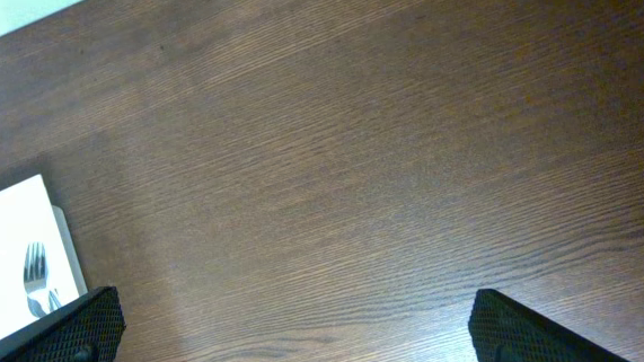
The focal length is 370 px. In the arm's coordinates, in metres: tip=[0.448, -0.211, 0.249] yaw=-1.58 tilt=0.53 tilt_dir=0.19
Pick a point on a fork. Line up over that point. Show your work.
Fork: pixel (35, 274)
Going straight down, the gripper lands at: (323, 234)
Offset right in the image ~ -0.285 m
Offset up in the image ~ -0.044 m
Image right, in the arm's axes = (cos(yaw), sin(yaw)) = (cos(-1.58), sin(-1.58)) = (-0.009, -1.000)
Image up, in the arm's axes = (-sin(yaw), cos(yaw)) = (1.000, -0.009)
Move = offset right * image right + offset up * image up = -0.285 * (-0.009, -1.000) + (-0.044) * (1.000, -0.009) = (-0.041, 0.285) m
New position = tip + move = (0.448, -0.211) + (-0.041, 0.285) = (0.407, 0.074) m
Length of the move = sqrt((-0.041)**2 + 0.285**2) = 0.288 m
Already lined up (within 0.02 m)? 0.288 >= 0.02, so no
